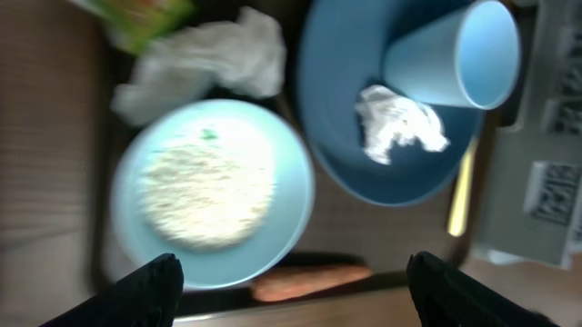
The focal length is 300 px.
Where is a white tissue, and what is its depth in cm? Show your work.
Location: (401, 121)
Endpoints: (364, 128), (434, 111)
Span in pixels = sqrt((434 - 364)^2 + (128 - 111)^2) = 72 px
Actual span: about 6.5 cm
Depth = focal length * actual span / span in pixels = 300 * 6.5 / 72 = 27.1 cm
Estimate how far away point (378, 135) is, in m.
0.252
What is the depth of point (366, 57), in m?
0.270
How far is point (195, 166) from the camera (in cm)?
20.6
